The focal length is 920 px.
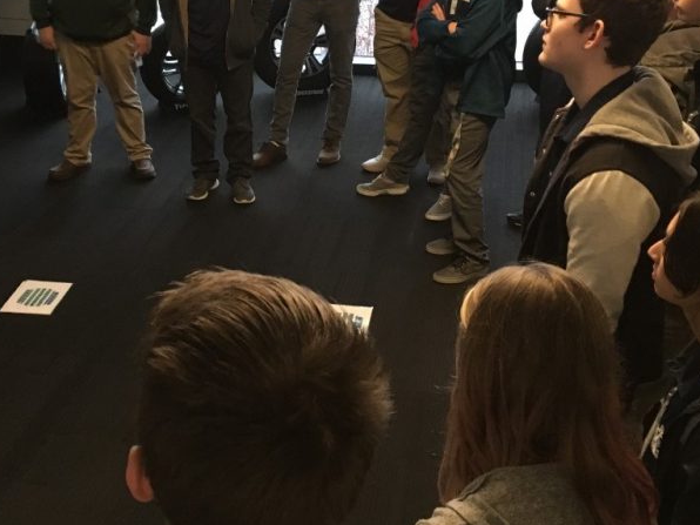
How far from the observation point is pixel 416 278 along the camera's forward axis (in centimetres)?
378

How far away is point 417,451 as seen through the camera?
9.26 ft

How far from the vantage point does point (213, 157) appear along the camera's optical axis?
4383 mm

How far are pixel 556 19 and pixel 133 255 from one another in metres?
2.30

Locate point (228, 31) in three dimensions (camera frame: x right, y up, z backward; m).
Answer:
(-0.55, 1.04, -4.09)

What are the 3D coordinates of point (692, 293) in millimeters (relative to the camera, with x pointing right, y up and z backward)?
(600, -52, -1674)

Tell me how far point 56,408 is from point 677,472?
2.07 meters

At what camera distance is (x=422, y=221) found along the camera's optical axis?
4254mm

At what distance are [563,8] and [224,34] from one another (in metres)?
2.28

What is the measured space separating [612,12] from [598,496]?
123cm

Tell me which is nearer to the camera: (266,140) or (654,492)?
(654,492)

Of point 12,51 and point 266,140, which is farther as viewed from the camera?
point 12,51

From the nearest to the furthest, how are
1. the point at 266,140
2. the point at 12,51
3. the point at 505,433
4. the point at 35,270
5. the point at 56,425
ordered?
the point at 505,433 → the point at 56,425 → the point at 35,270 → the point at 266,140 → the point at 12,51

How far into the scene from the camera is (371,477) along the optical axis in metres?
2.69

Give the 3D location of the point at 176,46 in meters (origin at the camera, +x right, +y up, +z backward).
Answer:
(-0.80, 1.00, -4.20)

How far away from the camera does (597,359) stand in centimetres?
129

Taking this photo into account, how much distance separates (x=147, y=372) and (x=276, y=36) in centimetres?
493

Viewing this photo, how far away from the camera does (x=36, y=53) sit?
5209 mm

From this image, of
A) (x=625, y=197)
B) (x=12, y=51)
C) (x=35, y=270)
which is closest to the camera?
(x=625, y=197)

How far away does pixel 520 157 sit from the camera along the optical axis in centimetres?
494

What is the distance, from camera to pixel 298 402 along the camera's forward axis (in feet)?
2.77

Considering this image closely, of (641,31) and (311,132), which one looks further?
(311,132)

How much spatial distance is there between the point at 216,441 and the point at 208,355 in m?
0.08
